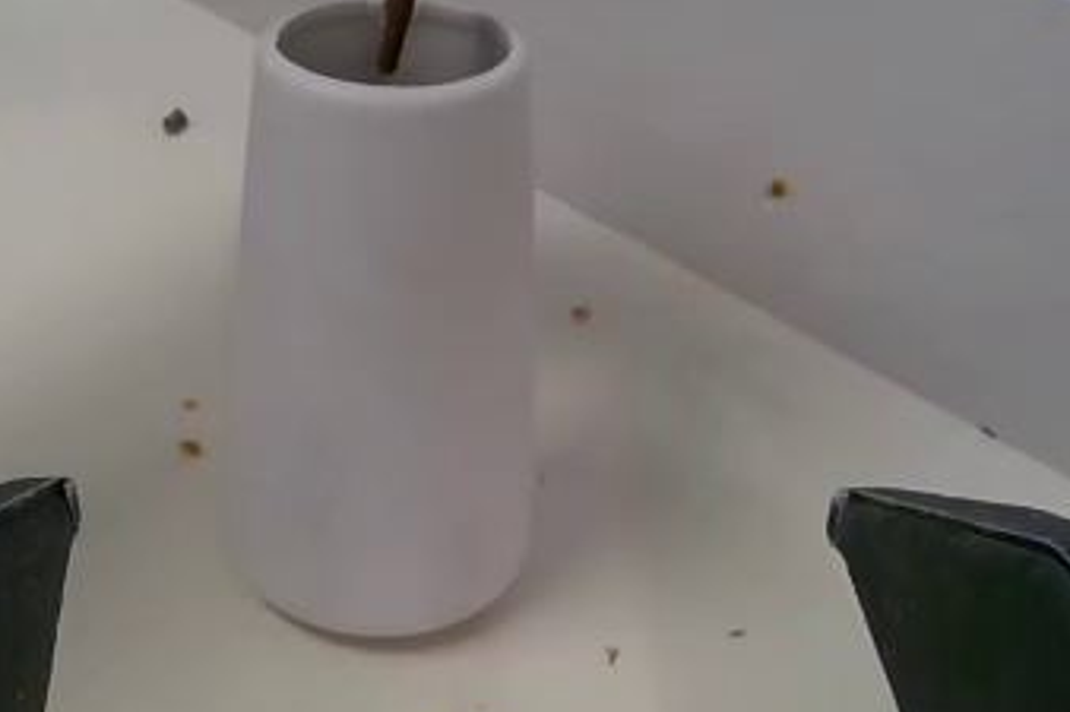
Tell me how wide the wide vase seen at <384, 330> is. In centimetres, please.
6.5 cm.

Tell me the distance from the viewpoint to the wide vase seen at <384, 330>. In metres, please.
0.255 m.

